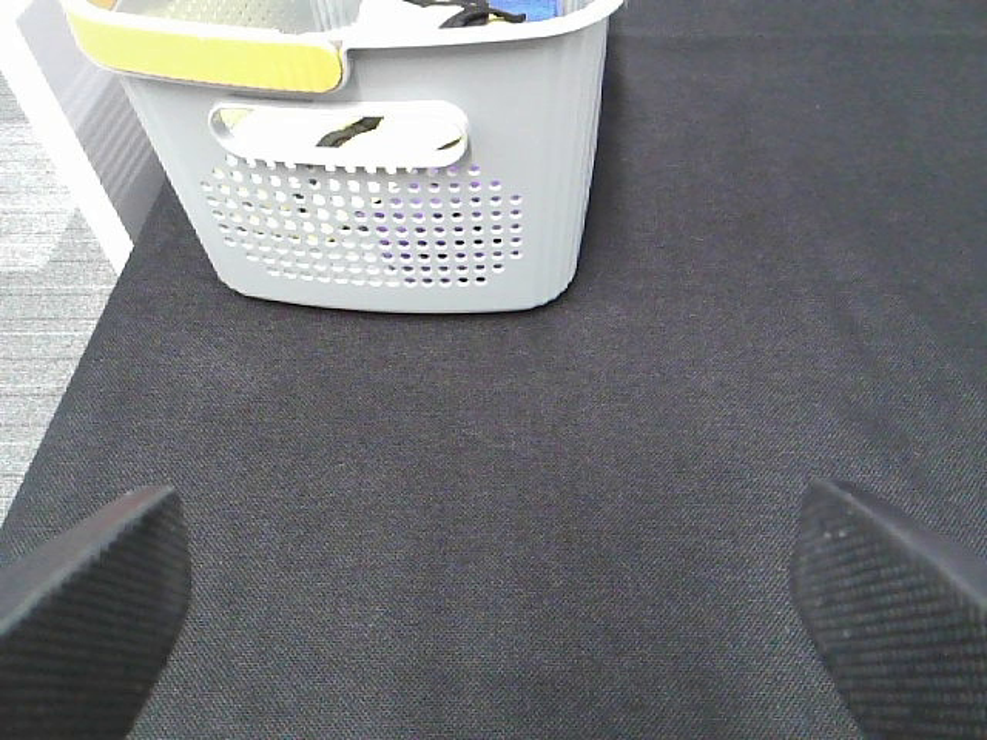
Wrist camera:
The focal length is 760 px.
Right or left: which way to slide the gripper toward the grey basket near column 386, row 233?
left
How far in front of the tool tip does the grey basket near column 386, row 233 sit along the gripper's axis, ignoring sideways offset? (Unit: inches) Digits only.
11.5
